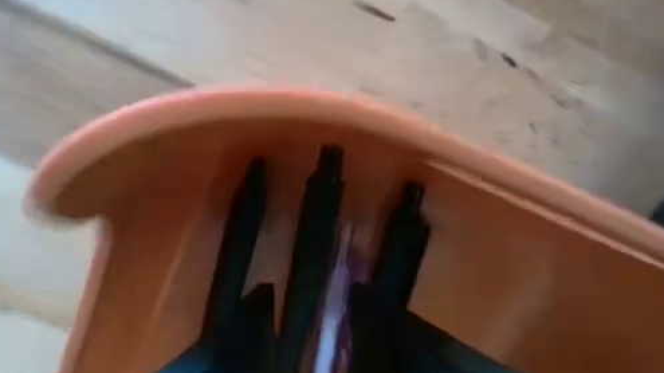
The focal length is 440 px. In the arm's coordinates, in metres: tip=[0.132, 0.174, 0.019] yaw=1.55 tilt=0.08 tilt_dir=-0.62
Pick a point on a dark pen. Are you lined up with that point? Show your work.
Dark pen: at (326, 185)
Spot straight below the gripper: (314, 263)
Gap right in the image: about 0.003 m
Gap up in the image: about 0.022 m
Image right, in the arm's axes = (cos(yaw), sin(yaw)) = (cos(1.55), sin(1.55)) = (0.021, 1.000)
Image up, in the arm's axes = (-sin(yaw), cos(yaw)) = (-1.000, 0.021)
Move = gap right * image right + gap up * image up = 0.003 * (0.021, 1.000) + 0.022 * (-1.000, 0.021) = (-0.022, 0.003) m
Target = tip + move = (0.132, 0.174) + (-0.022, 0.003) = (0.110, 0.177) m
Distance to move = sqrt((-0.022)^2 + 0.003^2) = 0.022 m
Lined up (within 0.02 m)? 0.022 >= 0.02, so no
